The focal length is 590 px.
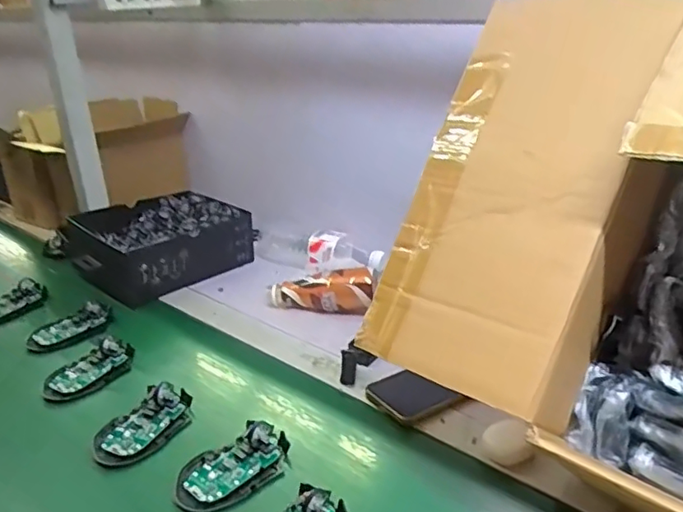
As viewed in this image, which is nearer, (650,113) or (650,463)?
(650,113)

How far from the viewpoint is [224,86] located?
107.4 centimetres

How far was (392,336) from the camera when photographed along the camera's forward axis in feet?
1.645

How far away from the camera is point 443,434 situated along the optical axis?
23.30 inches

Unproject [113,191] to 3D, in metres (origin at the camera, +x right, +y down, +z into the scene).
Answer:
(-0.379, -0.106, 0.979)

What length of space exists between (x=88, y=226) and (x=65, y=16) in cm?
29.8

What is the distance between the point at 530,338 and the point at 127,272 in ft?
1.986

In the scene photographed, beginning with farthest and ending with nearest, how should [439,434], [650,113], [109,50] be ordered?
[109,50] → [439,434] → [650,113]

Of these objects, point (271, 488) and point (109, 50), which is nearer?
point (271, 488)

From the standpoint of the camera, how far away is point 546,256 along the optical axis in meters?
0.441

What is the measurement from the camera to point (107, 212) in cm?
95.9

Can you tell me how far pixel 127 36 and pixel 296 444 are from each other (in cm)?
82.0

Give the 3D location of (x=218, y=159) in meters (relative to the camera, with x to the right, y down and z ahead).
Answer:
(-0.229, -0.178, 1.103)

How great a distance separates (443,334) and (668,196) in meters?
0.220

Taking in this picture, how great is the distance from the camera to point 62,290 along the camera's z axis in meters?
0.871

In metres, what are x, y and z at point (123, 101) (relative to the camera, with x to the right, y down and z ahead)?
(-0.417, -0.292, 1.136)

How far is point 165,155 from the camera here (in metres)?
1.089

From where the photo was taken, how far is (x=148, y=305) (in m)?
0.869

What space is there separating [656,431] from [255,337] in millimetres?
504

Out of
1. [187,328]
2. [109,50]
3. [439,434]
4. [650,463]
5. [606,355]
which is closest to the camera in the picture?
[650,463]

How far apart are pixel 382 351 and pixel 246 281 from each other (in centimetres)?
46.2

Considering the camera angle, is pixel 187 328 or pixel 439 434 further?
pixel 187 328

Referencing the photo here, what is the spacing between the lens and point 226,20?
102.3 centimetres
